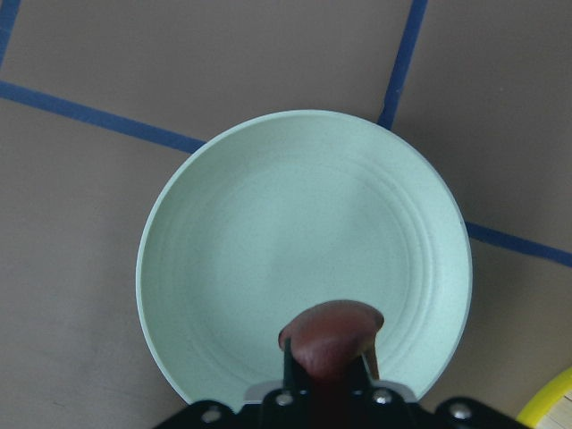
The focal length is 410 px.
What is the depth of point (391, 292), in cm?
26.7
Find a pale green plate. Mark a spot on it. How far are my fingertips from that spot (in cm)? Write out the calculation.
Where the fingertips would meet: pixel (320, 364), depth ≈ 16.0 cm
Pale green plate: pixel (302, 209), depth ≈ 26.1 cm
Ahead = object depth − fingertip depth = 26.1 − 16.0 = 10.1 cm
Right of the fingertips ≈ -0.4 cm
Down from the fingertips ≈ -6.1 cm
Total distance = √(ahead² + right² + down²) = √(10.1² + (-0.4)² + (-6.1)²) = 11.8 cm
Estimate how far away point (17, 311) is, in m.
0.25
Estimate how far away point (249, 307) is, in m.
0.26
